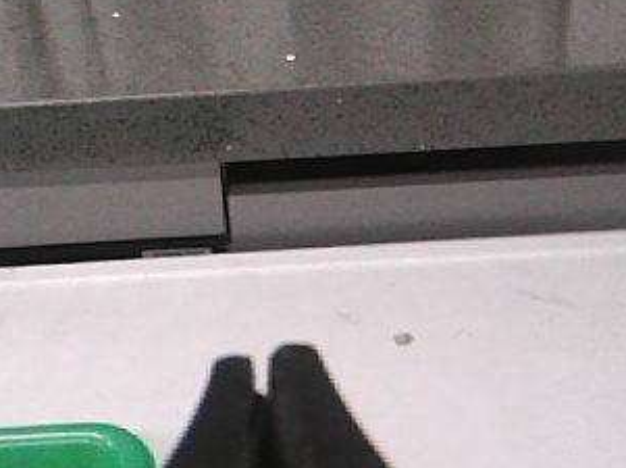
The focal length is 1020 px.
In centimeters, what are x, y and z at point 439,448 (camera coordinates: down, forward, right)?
(8.4, 42.0, 5.0)

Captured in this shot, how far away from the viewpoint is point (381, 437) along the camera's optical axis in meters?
0.426

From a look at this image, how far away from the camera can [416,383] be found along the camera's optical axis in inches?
17.97

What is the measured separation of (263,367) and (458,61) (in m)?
0.202

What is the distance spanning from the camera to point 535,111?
1.715ft

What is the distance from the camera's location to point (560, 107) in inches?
20.56

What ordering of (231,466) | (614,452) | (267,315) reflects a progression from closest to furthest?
(231,466)
(614,452)
(267,315)

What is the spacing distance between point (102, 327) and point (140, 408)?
70 millimetres

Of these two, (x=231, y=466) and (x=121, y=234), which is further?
(x=121, y=234)

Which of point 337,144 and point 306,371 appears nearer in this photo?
point 306,371

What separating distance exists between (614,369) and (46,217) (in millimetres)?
300

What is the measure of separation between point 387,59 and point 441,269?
0.115 meters

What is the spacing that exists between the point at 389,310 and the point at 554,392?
9.1cm

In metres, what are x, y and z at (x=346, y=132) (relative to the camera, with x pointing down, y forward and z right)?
(-0.052, 0.525, 0.017)

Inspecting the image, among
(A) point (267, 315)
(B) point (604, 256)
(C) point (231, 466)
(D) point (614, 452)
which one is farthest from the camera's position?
(B) point (604, 256)

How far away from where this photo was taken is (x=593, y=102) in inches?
20.53

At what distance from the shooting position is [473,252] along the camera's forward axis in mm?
553

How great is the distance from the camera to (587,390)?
44.8cm

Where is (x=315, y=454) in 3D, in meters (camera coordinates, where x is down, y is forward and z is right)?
(0.019, 0.090, 0.000)

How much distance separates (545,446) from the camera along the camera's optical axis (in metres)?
0.419

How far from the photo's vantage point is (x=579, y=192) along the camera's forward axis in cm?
56.3

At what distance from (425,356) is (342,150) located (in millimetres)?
118

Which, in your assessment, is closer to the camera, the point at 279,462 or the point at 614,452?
the point at 279,462
